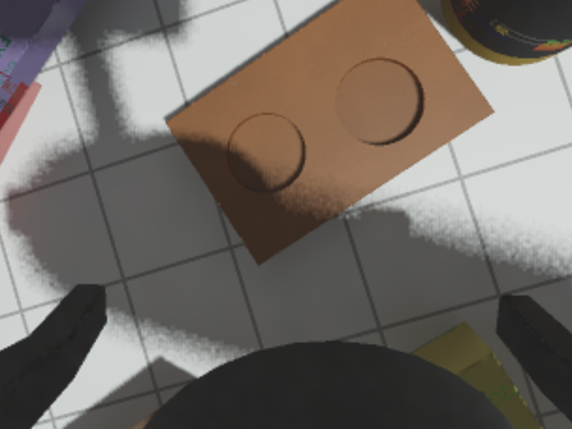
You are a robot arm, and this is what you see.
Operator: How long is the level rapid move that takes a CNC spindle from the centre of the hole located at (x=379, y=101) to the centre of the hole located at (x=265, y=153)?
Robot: 2 inches
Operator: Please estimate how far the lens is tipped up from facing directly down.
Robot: 6°
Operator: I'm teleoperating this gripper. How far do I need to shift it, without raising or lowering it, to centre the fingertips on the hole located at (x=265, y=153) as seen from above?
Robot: 2 inches
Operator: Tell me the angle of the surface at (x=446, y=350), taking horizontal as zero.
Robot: 90°
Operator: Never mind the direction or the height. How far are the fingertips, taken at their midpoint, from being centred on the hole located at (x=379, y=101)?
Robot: 3 inches
